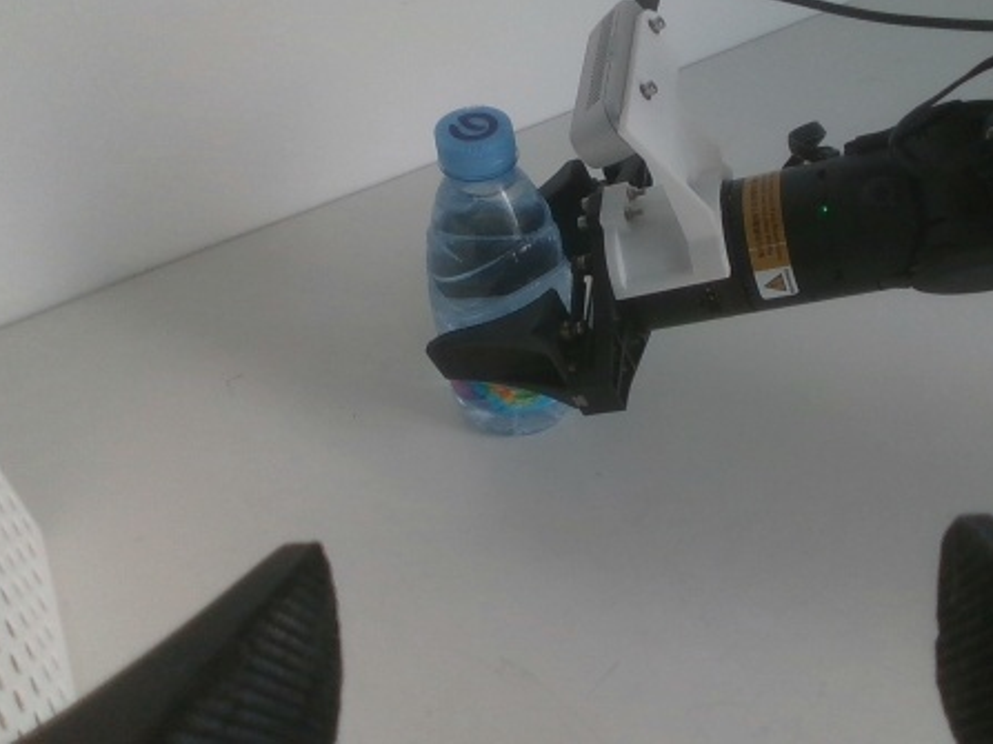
- What distance lies between the bottle near column 496, row 263 and the tips of the gripper? [centimetres]
- 30.1 centimetres away.
